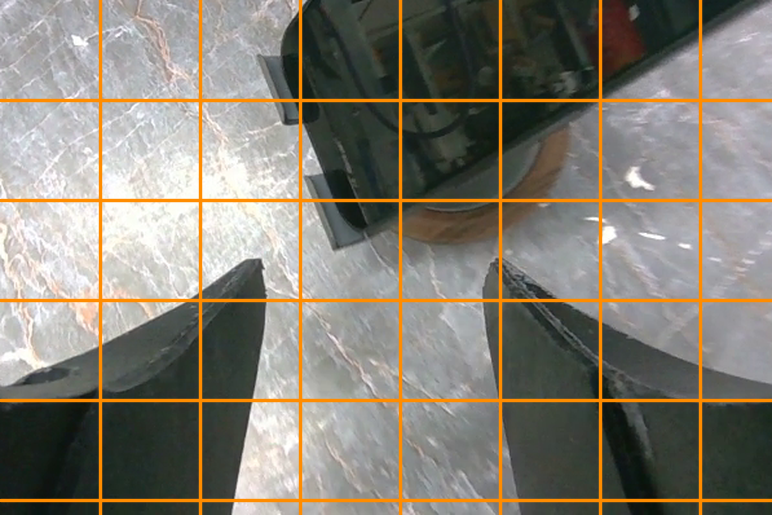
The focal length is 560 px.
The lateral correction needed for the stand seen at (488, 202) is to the right.
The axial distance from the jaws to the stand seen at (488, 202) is 2.0 inches.
